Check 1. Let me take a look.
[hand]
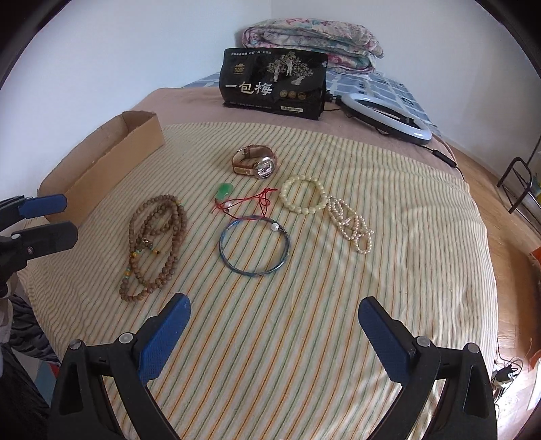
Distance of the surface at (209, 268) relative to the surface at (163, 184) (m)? 0.156
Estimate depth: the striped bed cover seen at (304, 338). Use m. 0.158
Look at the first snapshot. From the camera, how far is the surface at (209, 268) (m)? 0.193
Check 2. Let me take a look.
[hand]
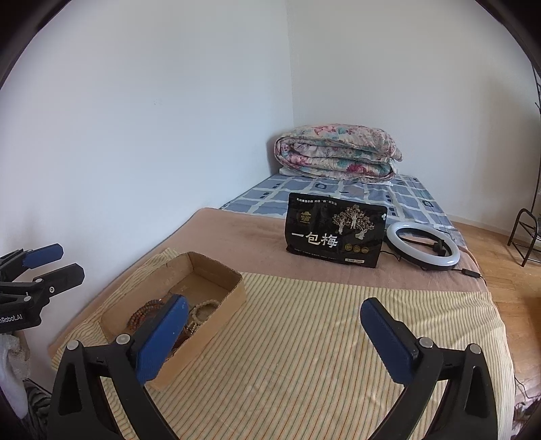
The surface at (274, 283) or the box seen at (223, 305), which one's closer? box seen at (223, 305)
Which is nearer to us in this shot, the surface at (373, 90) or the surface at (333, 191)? surface at (333, 191)
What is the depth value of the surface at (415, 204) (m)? 0.828
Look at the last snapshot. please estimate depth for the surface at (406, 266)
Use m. 0.446
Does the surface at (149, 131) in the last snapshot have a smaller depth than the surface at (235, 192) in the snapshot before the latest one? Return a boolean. False
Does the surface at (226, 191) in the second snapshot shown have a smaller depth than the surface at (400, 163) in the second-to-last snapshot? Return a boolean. False
